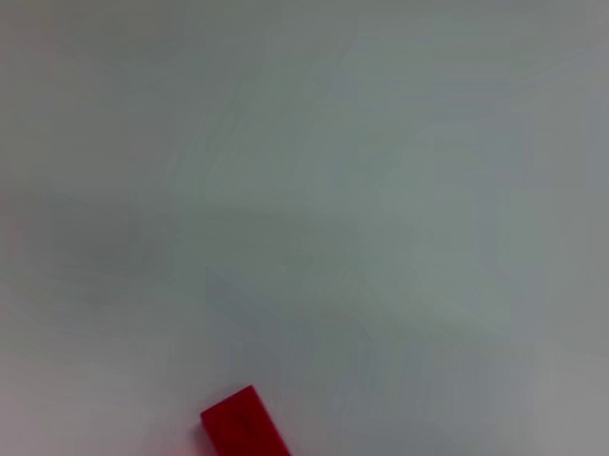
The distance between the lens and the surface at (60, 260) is 186 mm.
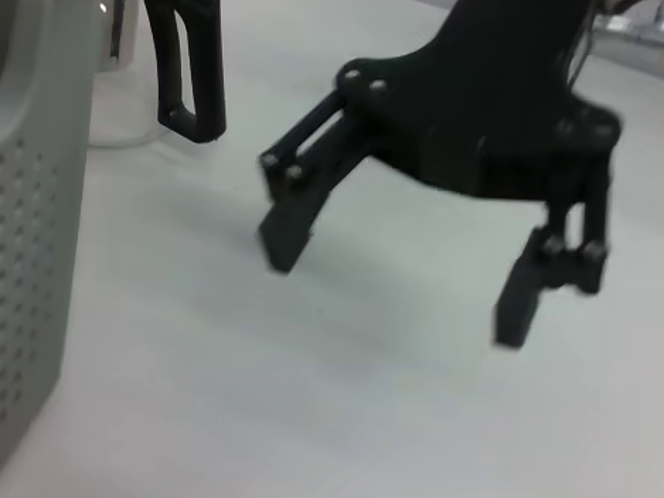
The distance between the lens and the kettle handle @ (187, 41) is 469 mm.
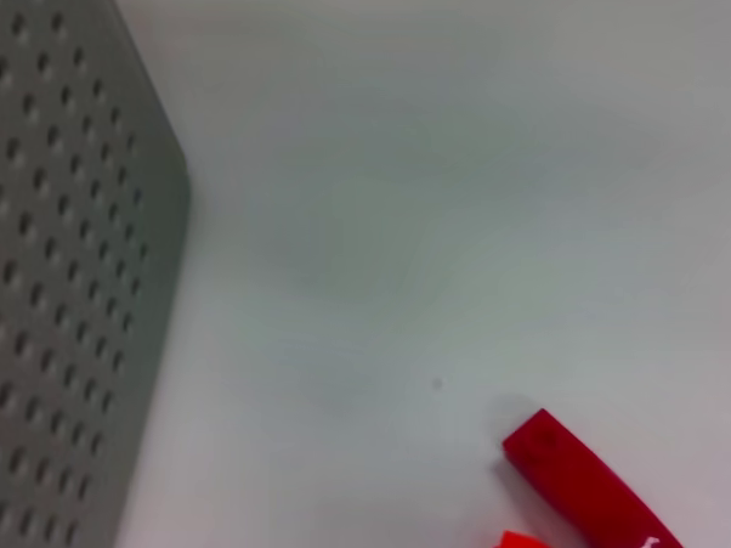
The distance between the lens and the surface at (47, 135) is 145 mm.
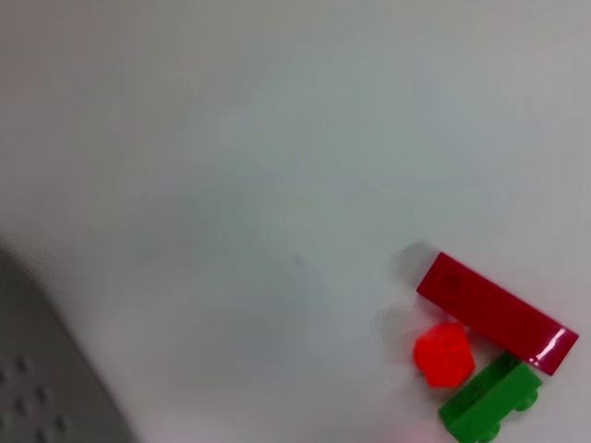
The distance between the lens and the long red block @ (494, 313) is 176 mm.
